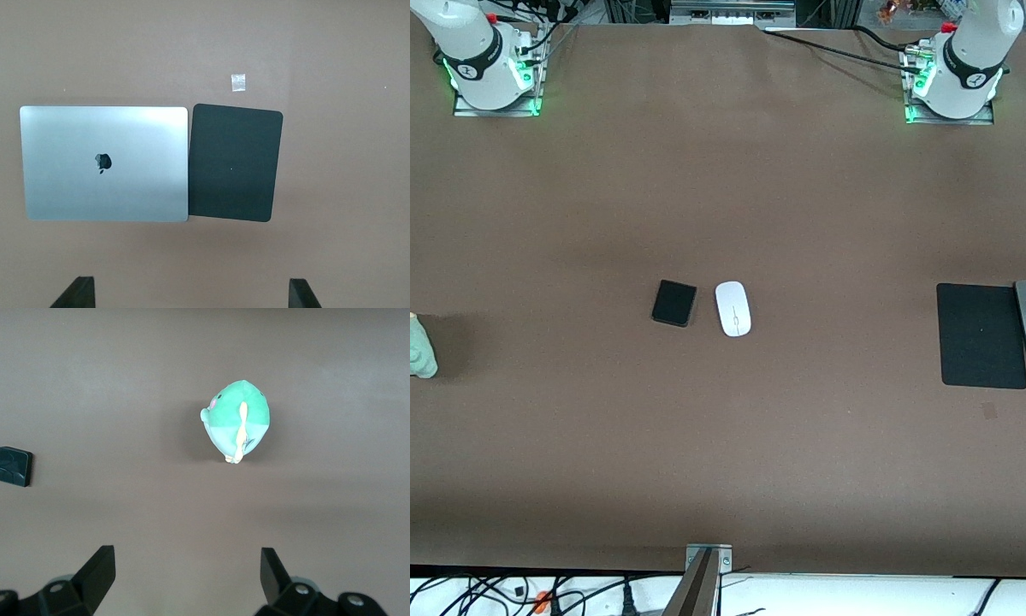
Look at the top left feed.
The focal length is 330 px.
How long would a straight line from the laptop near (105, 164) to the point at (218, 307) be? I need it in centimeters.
35.2 centimeters
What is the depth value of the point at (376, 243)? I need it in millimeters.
About 616 millimeters.
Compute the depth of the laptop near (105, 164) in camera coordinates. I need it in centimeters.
Around 60.0 centimeters.
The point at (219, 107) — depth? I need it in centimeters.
59.5 centimeters from the camera.
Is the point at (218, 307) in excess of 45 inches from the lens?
Nope.
